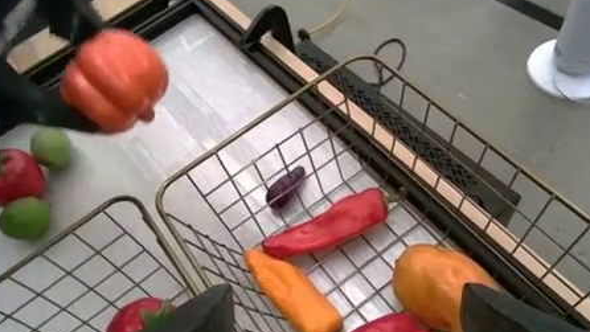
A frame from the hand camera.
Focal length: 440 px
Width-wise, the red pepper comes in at 35 mm.
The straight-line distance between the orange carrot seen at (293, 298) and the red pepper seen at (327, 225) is 77 mm.
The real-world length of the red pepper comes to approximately 116 mm.
